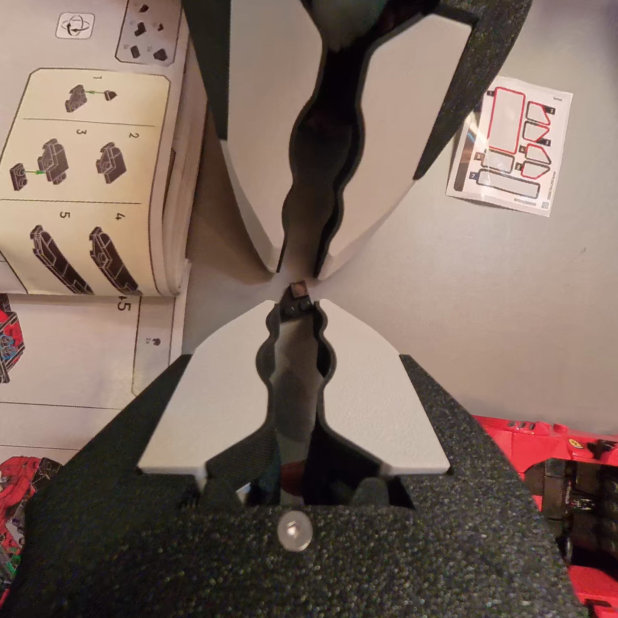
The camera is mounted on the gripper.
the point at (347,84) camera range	14.8 cm
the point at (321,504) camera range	13.1 cm
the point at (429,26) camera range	8.9 cm
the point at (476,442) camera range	6.9 cm
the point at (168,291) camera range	12.9 cm
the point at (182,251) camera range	13.9 cm
